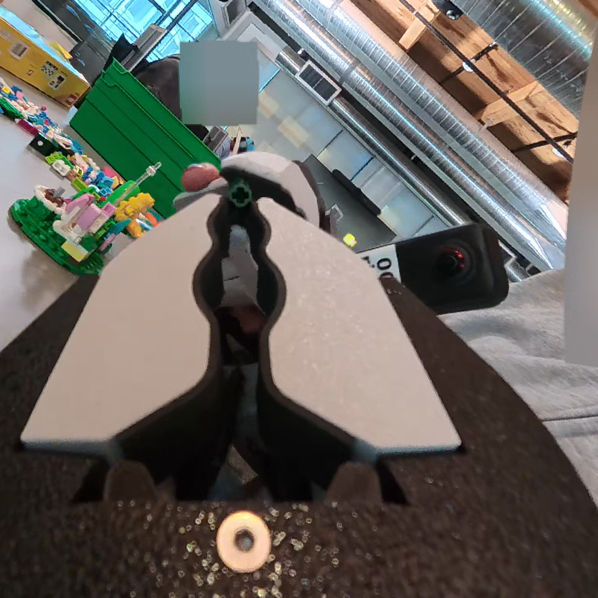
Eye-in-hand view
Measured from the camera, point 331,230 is 25.0 cm away.
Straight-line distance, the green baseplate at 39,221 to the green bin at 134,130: 42.7 cm.
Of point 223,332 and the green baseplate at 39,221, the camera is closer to point 223,332.
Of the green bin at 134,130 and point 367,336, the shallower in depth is point 367,336.
